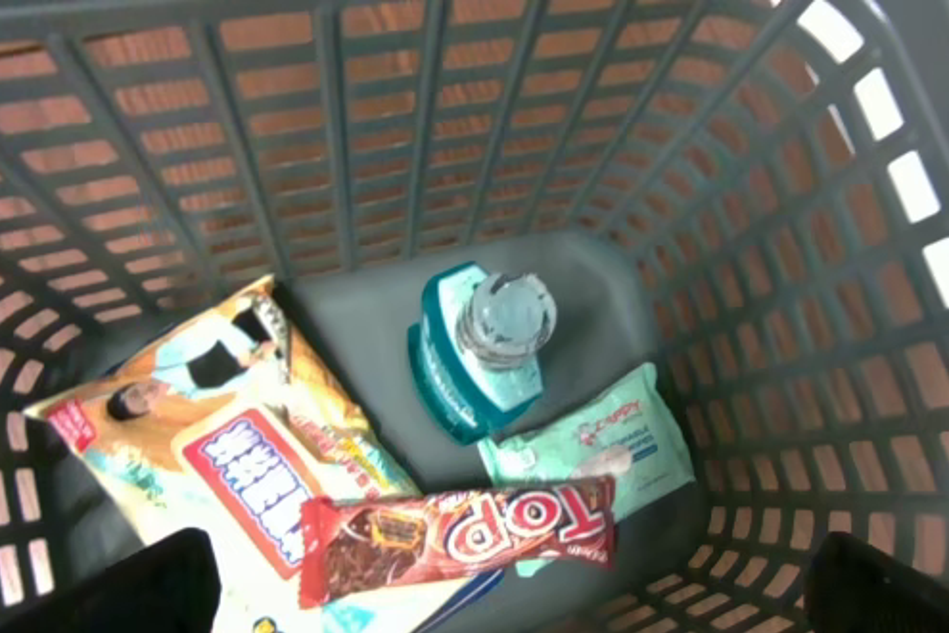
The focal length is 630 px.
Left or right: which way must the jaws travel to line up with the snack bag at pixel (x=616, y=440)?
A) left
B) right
B
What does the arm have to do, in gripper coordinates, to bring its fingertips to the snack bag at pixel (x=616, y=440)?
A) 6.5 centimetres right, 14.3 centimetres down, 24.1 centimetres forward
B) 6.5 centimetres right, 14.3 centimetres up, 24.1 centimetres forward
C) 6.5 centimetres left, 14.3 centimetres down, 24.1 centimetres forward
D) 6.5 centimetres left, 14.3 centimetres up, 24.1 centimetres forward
A
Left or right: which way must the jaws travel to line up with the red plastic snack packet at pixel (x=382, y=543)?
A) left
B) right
A
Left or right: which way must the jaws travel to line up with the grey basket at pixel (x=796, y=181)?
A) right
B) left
A
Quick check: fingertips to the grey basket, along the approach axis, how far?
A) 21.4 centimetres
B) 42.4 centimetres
A
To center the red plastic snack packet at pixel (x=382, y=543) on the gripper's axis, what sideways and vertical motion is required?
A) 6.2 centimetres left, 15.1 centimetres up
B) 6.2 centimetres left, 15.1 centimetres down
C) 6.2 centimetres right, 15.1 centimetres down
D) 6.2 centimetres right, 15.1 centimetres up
B
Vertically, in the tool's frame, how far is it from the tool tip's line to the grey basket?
1.6 centimetres up
